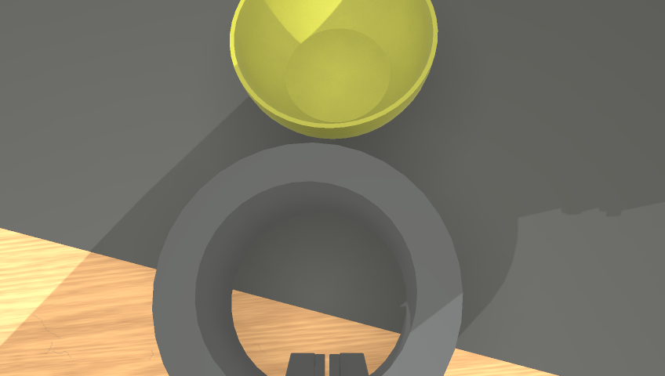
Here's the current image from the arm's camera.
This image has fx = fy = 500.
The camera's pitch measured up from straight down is 17 deg.
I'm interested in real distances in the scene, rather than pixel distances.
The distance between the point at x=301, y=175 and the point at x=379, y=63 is 8.6 centimeters.
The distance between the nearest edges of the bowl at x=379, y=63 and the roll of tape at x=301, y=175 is 0.9 centimeters.
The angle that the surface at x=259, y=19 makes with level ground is 71 deg.
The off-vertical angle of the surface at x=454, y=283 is 90 deg.
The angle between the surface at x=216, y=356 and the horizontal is 90 deg.
